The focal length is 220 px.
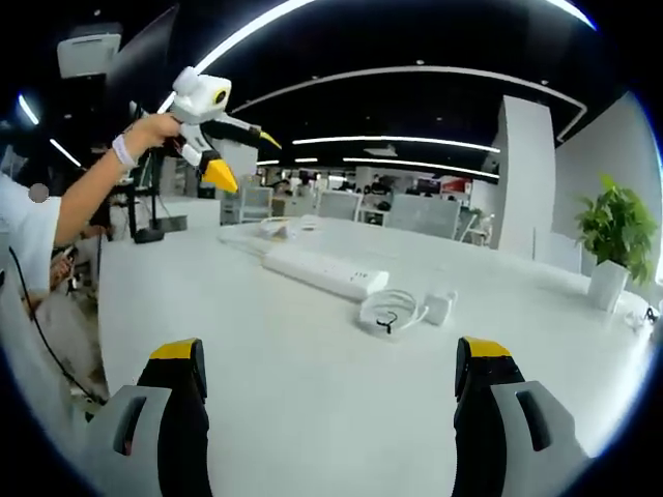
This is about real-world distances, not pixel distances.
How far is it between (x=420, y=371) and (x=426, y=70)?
9.415ft

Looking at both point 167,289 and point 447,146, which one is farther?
point 447,146

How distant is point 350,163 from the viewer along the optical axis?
16.217 ft

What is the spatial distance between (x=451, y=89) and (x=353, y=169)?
124.12 inches

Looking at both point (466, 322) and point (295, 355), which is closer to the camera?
point (295, 355)

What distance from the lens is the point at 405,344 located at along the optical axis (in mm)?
199

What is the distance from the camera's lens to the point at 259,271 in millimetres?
356

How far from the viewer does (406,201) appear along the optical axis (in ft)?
4.414

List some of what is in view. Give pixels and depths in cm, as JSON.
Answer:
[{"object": "power strip", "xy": [324, 272], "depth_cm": 31.8}]

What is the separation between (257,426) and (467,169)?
508.7cm

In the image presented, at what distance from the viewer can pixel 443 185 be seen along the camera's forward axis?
4102mm

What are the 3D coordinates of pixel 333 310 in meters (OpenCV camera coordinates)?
(0.004, 0.076, 0.262)

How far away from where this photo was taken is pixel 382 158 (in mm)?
4564

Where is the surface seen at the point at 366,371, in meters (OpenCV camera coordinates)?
(0.030, 0.103, 0.162)

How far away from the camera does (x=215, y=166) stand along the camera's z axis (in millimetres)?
218

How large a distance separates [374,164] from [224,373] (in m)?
5.154

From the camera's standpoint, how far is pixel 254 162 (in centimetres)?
462.3

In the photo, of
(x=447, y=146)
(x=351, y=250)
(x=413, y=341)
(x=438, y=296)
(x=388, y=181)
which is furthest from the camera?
(x=388, y=181)
